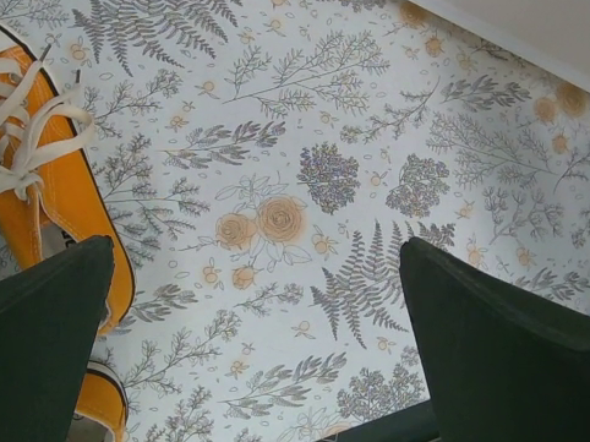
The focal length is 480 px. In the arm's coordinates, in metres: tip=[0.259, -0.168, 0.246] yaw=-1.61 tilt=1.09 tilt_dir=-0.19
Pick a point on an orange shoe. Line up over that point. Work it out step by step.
Orange shoe: at (31, 170)
Spot straight below the gripper: (175, 264)
Error right in the image ~ -0.097 m
Error up in the image ~ 0.054 m
Image right, in the arm's axes = (cos(yaw), sin(yaw)) = (cos(-1.61), sin(-1.61)) = (-0.039, -0.999)
Image up, in the arm's axes = (-sin(yaw), cos(yaw)) = (0.999, -0.039)
Move = error right * image right + error up * image up = -0.097 * (-0.039, -0.999) + 0.054 * (0.999, -0.039) = (0.058, 0.095) m
New position = tip + move = (0.259, -0.168) + (0.058, 0.095) = (0.317, -0.073) m
Length of the move = sqrt(0.058**2 + 0.095**2) = 0.111 m
Lined up before the move (within 0.02 m)? 0.111 >= 0.02, so no
